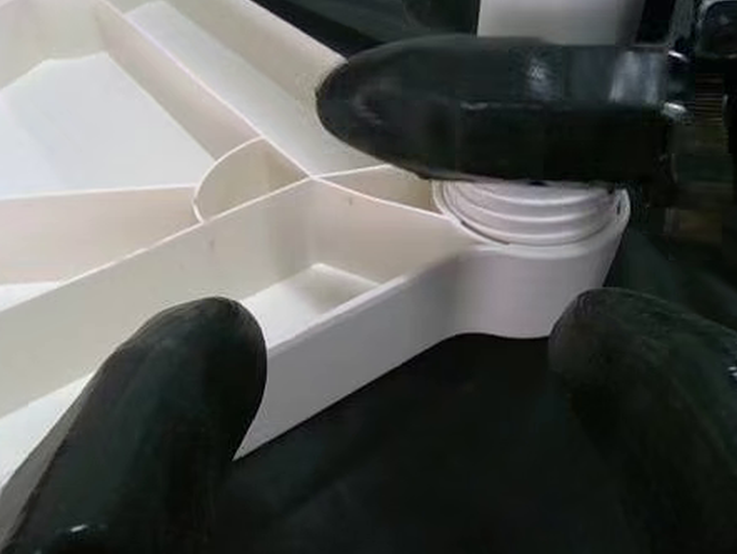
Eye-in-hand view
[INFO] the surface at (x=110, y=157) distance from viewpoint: 26 centimetres
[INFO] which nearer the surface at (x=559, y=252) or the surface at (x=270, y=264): the surface at (x=559, y=252)
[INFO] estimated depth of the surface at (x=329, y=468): 17 centimetres
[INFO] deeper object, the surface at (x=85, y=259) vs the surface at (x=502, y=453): the surface at (x=85, y=259)
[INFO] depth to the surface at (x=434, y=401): 18 centimetres
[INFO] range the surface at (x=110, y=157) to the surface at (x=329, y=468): 16 centimetres
